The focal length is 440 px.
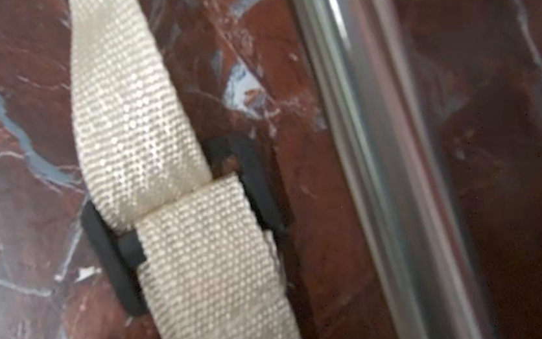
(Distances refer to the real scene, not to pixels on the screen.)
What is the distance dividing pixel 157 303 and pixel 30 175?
0.038 metres

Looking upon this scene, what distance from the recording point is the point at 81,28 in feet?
0.279

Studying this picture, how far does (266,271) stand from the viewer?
0.314ft

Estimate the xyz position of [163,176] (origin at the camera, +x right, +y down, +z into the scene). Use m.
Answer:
(-0.023, 0.001, 0.088)

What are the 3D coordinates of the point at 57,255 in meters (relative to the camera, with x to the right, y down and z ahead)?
(-0.048, 0.018, 0.093)

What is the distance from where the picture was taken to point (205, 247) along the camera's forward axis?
9.1 centimetres

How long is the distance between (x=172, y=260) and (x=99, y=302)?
0.022 meters

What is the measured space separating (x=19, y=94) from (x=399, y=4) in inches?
3.60

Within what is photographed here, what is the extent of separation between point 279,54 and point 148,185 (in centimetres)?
4.2

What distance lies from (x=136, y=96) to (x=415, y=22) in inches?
2.77

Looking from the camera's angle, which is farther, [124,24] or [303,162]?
[303,162]

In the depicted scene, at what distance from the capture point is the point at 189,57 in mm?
98

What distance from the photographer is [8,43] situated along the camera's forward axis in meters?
0.089

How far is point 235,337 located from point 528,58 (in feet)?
0.319

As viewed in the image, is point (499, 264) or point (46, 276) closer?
point (46, 276)

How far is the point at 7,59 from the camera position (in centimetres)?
8.9

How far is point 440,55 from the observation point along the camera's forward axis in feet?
0.370

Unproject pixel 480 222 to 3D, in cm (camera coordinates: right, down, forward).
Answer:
(5.1, 1.2, 11.7)

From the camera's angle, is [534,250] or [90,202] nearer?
[90,202]

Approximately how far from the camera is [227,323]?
0.093 meters

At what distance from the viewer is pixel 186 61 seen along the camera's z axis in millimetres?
98
